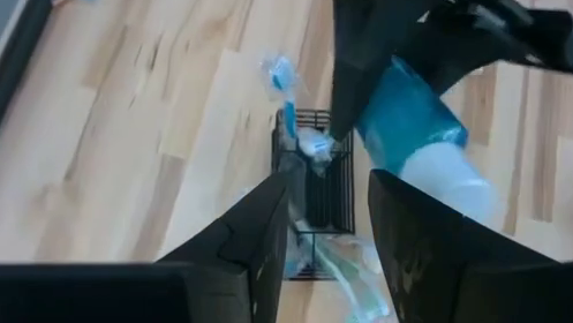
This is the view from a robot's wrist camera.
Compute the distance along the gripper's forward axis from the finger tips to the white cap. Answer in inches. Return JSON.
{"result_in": 0.4}
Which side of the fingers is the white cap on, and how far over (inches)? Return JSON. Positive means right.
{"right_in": 1.4}
